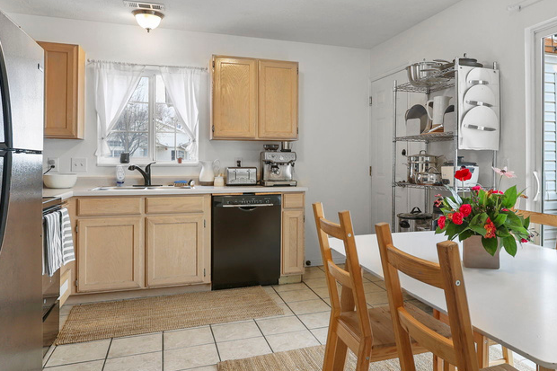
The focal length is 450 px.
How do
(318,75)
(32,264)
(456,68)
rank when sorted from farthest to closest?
1. (318,75)
2. (456,68)
3. (32,264)

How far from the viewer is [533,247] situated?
6.51ft

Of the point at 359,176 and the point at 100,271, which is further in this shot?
the point at 359,176

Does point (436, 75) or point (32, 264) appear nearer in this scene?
point (32, 264)

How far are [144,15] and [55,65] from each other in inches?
35.9

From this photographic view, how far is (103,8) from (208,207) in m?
1.97

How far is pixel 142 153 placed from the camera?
4750 millimetres

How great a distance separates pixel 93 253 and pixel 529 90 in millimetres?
3652

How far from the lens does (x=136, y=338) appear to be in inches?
128

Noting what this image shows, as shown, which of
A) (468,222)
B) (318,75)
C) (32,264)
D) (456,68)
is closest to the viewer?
(468,222)

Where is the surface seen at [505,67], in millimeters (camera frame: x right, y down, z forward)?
(1639, -851, 2998)

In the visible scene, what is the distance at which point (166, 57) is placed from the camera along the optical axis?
472 cm

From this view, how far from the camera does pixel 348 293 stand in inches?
80.7

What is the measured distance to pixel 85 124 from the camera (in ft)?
15.0

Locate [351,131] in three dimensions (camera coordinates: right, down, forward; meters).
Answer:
(0.88, -0.64, 5.19)

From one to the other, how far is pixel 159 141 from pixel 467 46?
123 inches

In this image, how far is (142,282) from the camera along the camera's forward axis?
4.14 meters

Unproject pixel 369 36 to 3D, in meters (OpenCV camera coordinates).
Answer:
(0.99, -1.60, 4.64)

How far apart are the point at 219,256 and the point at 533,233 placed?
9.10 feet

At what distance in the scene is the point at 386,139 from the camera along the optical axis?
15.8 feet

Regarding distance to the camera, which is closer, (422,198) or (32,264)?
(32,264)

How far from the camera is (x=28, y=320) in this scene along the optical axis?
2242 millimetres

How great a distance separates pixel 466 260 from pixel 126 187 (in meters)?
3.63
